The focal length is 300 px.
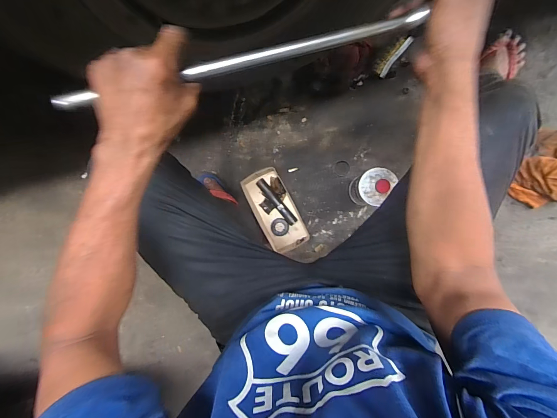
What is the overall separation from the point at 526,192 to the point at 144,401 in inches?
36.48

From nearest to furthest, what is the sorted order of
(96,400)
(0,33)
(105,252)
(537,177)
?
(96,400) → (105,252) → (0,33) → (537,177)

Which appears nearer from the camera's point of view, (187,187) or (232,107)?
(187,187)

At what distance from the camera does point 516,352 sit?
24.2 centimetres

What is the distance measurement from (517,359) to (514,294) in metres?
0.716

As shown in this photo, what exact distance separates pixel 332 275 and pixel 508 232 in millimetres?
603

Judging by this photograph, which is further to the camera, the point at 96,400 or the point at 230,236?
the point at 230,236

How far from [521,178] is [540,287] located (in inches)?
11.63

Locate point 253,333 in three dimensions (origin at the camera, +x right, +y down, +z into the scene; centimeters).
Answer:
(-2.9, 14.5, 34.6)

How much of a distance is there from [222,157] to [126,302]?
0.575 metres

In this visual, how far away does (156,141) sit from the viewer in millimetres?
298

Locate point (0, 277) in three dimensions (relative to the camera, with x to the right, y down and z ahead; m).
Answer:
(-0.872, 0.215, 0.932)

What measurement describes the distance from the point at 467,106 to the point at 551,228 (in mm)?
700

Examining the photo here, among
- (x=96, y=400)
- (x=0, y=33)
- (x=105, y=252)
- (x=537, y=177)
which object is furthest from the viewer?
(x=537, y=177)

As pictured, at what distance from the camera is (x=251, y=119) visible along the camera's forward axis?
85.5 centimetres

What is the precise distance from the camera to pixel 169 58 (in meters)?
0.277

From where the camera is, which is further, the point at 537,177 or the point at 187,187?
the point at 537,177

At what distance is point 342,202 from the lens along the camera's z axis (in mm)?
837

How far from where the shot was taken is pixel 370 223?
53.2cm

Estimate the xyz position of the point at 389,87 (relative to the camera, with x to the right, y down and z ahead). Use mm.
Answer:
(298, -325, 798)

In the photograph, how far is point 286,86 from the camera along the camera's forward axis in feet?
2.718

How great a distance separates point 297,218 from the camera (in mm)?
838

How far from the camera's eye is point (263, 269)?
0.473m
